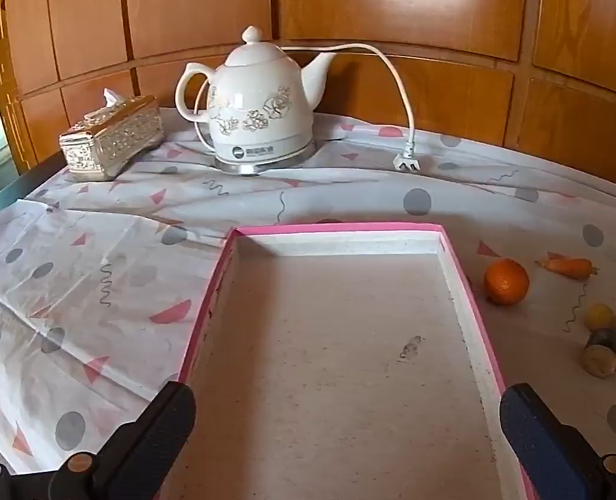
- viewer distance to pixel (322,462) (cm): 18
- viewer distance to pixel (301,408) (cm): 21
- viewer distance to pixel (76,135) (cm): 49
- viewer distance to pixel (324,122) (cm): 55
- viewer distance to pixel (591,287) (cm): 28
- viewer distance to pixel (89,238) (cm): 39
